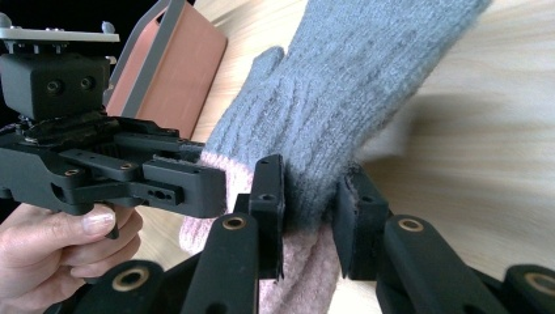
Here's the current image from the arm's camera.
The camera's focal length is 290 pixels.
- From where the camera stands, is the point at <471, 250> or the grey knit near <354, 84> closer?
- the grey knit near <354, 84>
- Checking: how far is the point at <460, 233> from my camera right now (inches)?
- about 5.1 inches
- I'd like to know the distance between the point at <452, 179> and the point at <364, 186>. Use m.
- about 0.087 meters
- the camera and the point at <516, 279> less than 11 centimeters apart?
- yep
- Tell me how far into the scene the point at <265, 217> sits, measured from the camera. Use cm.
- about 6.9 centimeters
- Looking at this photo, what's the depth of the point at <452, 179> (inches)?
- about 5.5 inches
